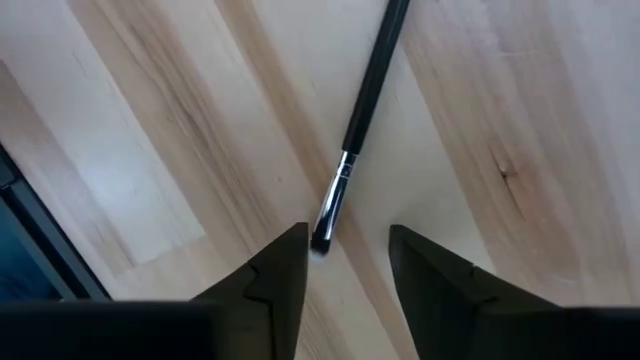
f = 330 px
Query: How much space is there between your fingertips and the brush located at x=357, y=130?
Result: Estimated at 3.6 cm.
